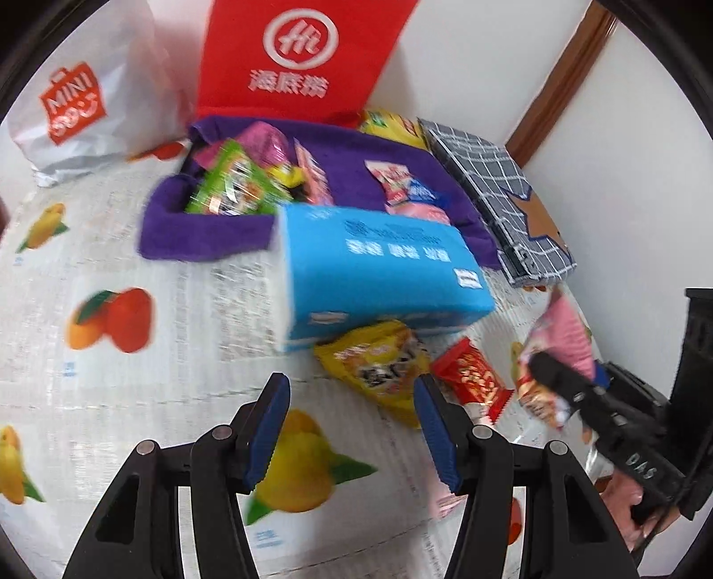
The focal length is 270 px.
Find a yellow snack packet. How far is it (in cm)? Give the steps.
Location: (379, 358)
Endpoints: (362, 393), (407, 327)
Size in pixels = sqrt((407 - 362)^2 + (393 - 327)^2) = 80 px
Real size: about 4.9 cm
Depth = focal length * real size / size in pixels = 270 * 4.9 / 80 = 16.5 cm
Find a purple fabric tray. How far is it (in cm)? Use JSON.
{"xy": [172, 234], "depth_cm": 16.4}
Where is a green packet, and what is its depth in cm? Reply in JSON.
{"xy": [236, 188], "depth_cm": 17.7}
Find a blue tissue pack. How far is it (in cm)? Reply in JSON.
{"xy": [347, 268], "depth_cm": 15.4}
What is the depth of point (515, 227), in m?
0.360
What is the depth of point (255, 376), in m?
0.163
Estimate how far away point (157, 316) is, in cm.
15.6
